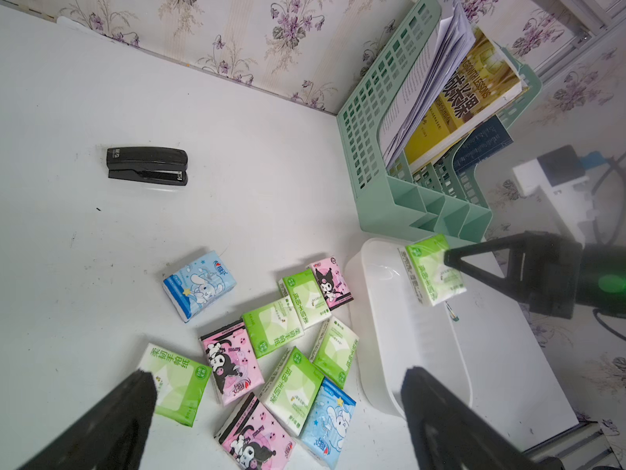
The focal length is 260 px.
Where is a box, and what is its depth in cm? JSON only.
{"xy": [182, 376], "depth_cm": 27.6}
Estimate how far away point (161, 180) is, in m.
0.387
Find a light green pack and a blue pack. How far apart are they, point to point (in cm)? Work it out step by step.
Light green pack: pixel (333, 351), depth ≈ 35.7 cm
Blue pack: pixel (200, 282), depth ≈ 32.9 cm
Difference in the image plane ≈ 19.5 cm
Depth difference = 35.7 − 32.9 = 2.8 cm
Total distance = √(difference in the image plane² + depth difference²) = √(19.5² + 2.8²) = 19.7 cm
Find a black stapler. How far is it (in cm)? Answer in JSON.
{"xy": [156, 165], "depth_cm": 36.4}
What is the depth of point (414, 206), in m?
0.523
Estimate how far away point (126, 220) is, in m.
0.350
